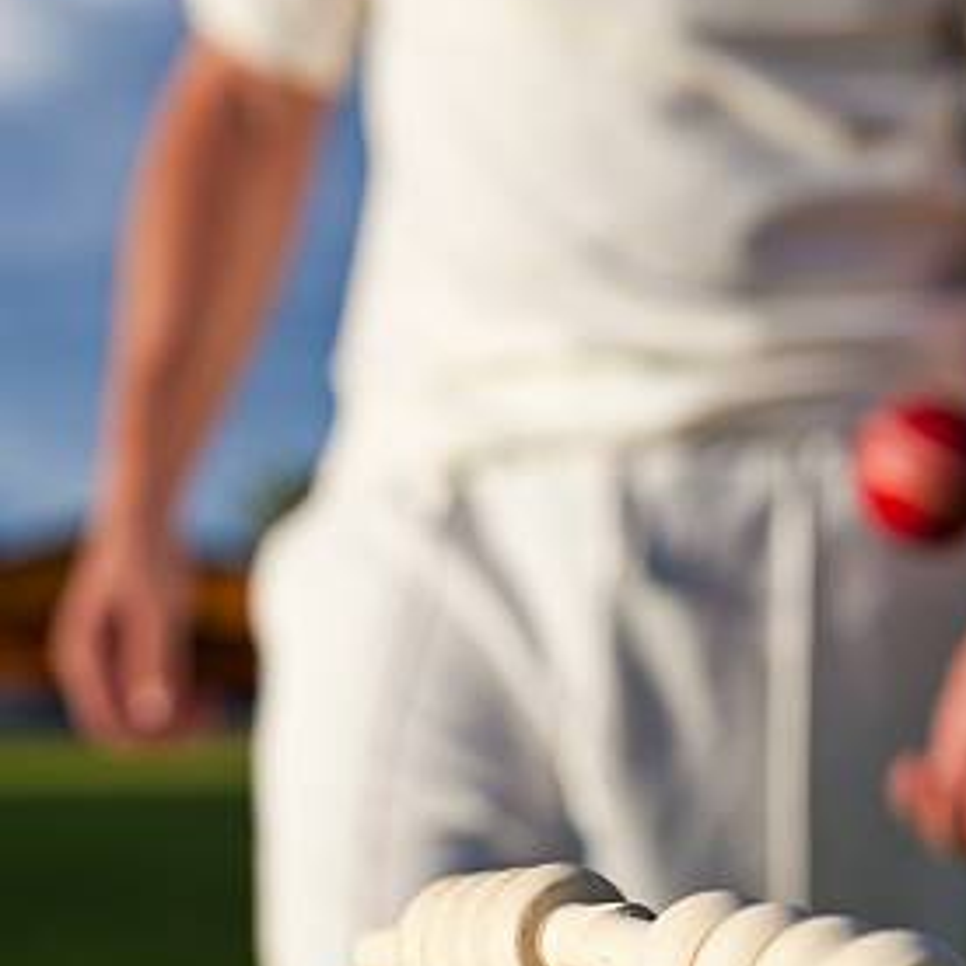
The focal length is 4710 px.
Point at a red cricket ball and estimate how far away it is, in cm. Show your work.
Pixel: (925, 470)
Opposite edges: (887, 404), (964, 533)
Size in pixels = sqrt((964 - 887)^2 + (533 - 404)^2) = 150 px
Actual size: about 7.6 cm
Distance = focal length * actual size / size in pixels = 4710 * 7.6 / 150 = 238.6 cm
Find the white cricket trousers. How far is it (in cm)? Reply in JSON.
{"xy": [663, 778], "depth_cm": 239.4}
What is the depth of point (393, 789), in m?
2.383
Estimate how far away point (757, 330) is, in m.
2.390
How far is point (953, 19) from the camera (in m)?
2.435
